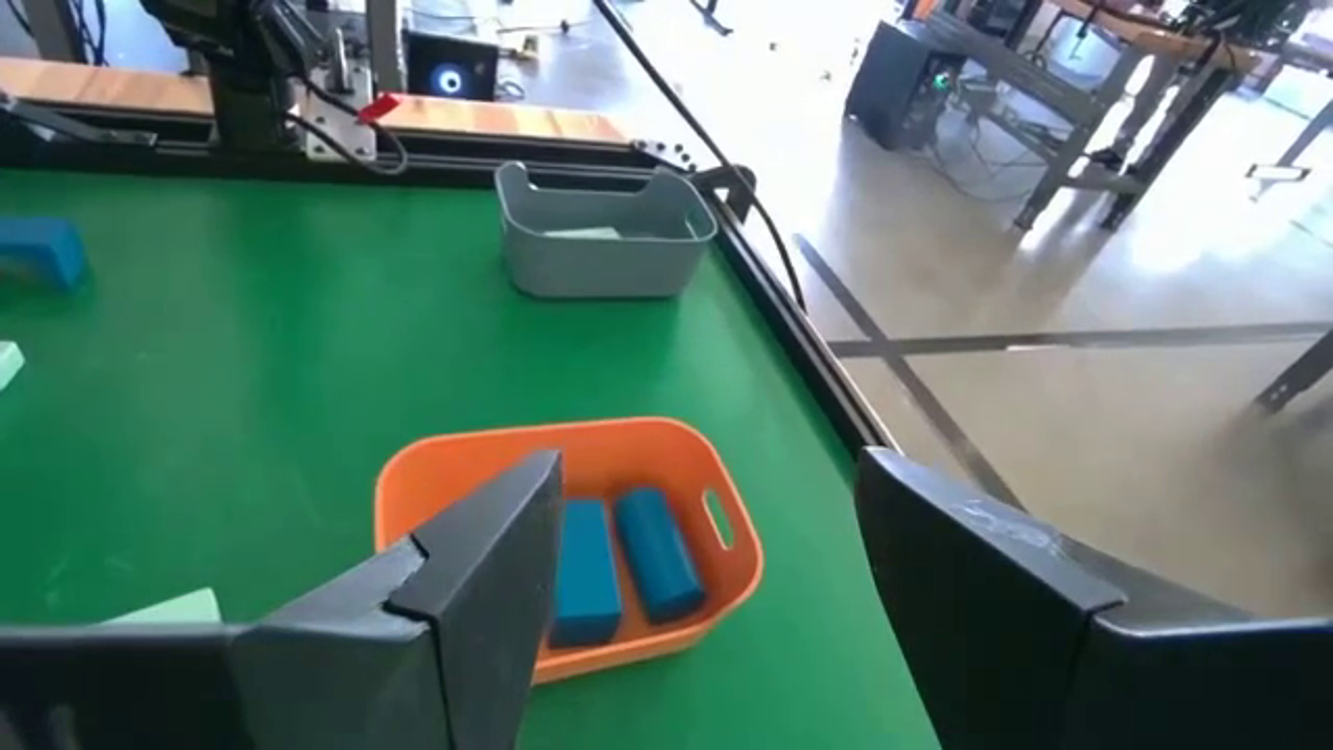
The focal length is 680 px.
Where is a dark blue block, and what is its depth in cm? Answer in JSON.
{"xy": [38, 240], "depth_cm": 37.0}
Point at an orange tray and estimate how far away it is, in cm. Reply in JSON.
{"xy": [627, 455], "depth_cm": 33.9}
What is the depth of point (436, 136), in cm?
58.3
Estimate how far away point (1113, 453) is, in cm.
191.1
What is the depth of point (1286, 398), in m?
2.289
